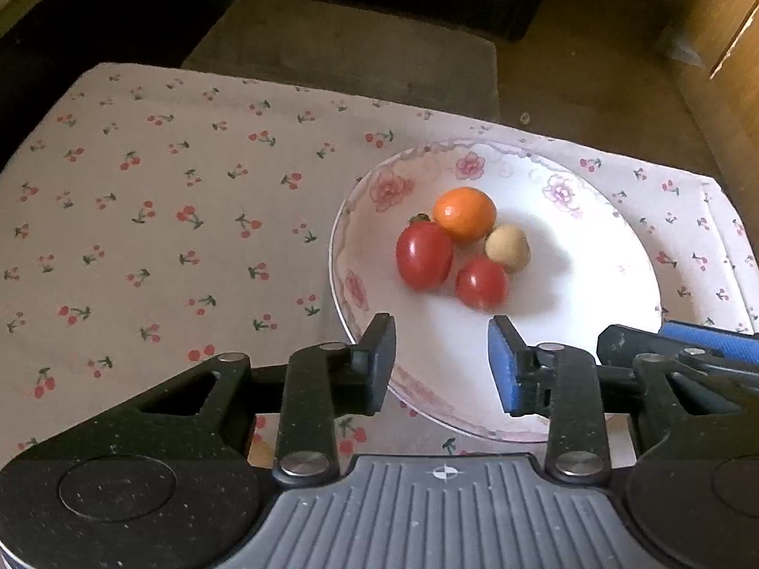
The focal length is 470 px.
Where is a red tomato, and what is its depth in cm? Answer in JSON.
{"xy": [423, 251], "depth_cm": 23.9}
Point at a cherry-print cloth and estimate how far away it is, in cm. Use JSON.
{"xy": [157, 229], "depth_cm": 23.4}
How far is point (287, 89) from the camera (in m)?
0.326
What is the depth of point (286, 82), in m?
0.352
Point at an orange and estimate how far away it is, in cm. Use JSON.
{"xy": [465, 212], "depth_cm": 25.7}
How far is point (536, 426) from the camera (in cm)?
19.8
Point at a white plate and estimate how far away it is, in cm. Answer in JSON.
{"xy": [589, 277], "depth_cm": 28.0}
